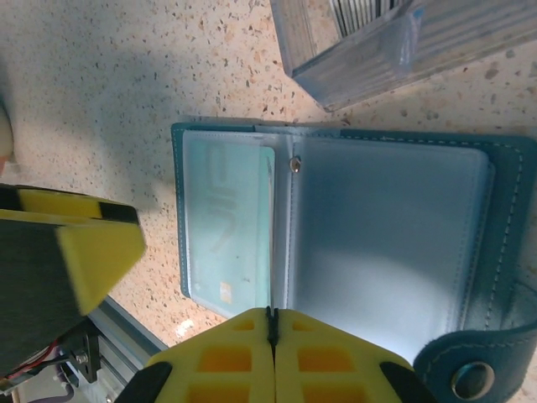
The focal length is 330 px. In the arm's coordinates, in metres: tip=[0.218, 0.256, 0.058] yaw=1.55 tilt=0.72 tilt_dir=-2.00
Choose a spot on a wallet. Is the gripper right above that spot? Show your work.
Wallet: at (383, 234)
Where the gripper would land: (342, 278)
Offset right in the image ≈ 0.015 m
Offset up in the image ≈ 0.019 m
Image right, in the arm's axes = (cos(yaw), sin(yaw)) = (cos(1.55), sin(1.55)) = (0.021, 1.000)
Image up, in the arm's axes = (-sin(yaw), cos(yaw)) = (-1.000, 0.021)
Move = offset right * image right + offset up * image up = 0.015 * (0.021, 1.000) + 0.019 * (-1.000, 0.021) = (-0.019, 0.015) m
Goal = tip + move = (0.218, 0.256) + (-0.019, 0.015) = (0.199, 0.271) m
Length of the move = sqrt((-0.019)^2 + 0.015^2) = 0.024 m
Lined up (within 0.02 m)? 0.024 >= 0.02, so no
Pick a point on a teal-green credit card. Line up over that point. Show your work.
Teal-green credit card: at (228, 175)
Where the gripper would land: (342, 278)
Offset right in the image ≈ -0.059 m
Offset up in the image ≈ 0.036 m
Image right, in the arm's axes = (cos(yaw), sin(yaw)) = (cos(1.55), sin(1.55)) = (0.021, 1.000)
Image up, in the arm's axes = (-sin(yaw), cos(yaw)) = (-1.000, 0.021)
Move = offset right * image right + offset up * image up = -0.059 * (0.021, 1.000) + 0.036 * (-1.000, 0.021) = (-0.037, -0.058) m
Goal = tip + move = (0.218, 0.256) + (-0.037, -0.058) = (0.181, 0.198) m
Length of the move = sqrt((-0.037)^2 + (-0.058)^2) = 0.069 m
Already lined up (within 0.02 m)? 0.069 >= 0.02, so no
